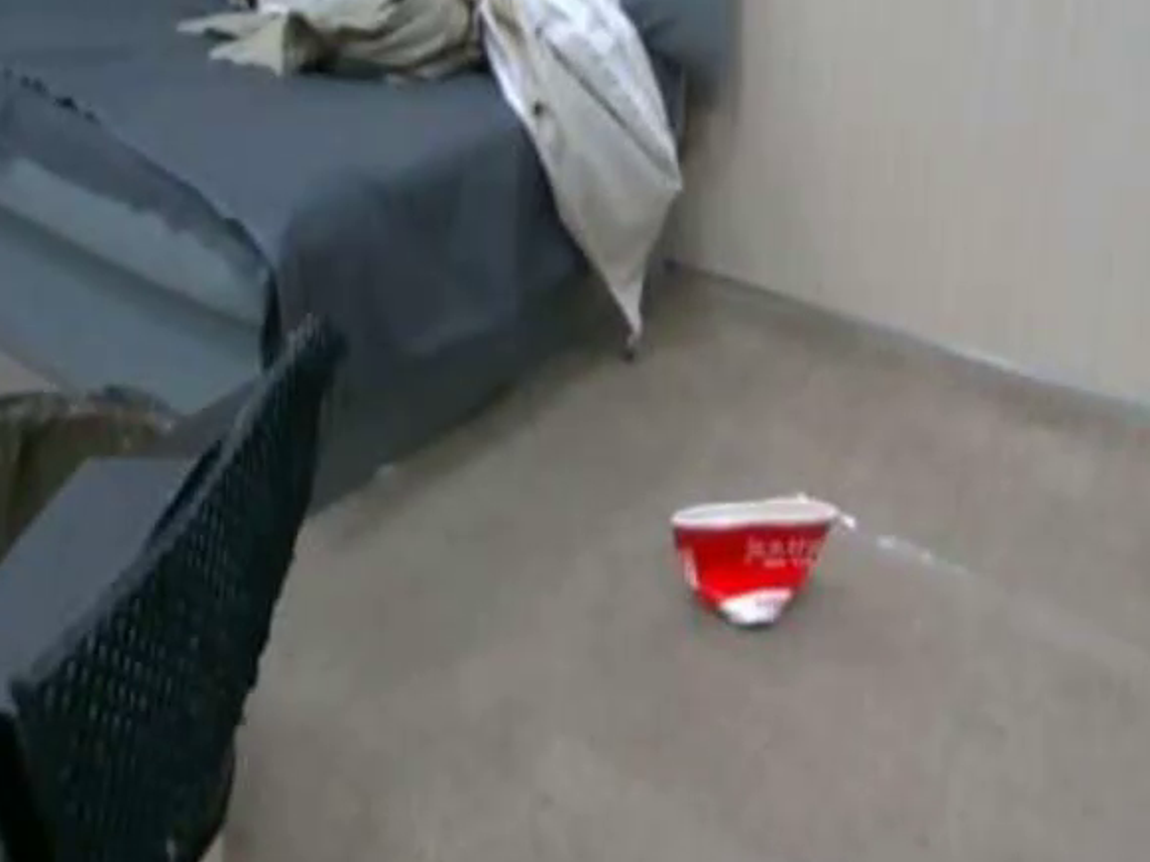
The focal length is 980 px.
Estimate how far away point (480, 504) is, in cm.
108.0
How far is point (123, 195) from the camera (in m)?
0.985
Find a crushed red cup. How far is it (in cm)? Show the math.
Position in the image: (748, 553)
Endpoints: (682, 570), (817, 557)
Size in pixels = √((817 - 682)² + (570 - 557)²) = 136 px
Actual size ≈ 13.1 cm
Depth = focal length · actual size / size in pixels = 980 · 13.1 / 136 = 94.4 cm
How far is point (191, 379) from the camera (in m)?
1.049
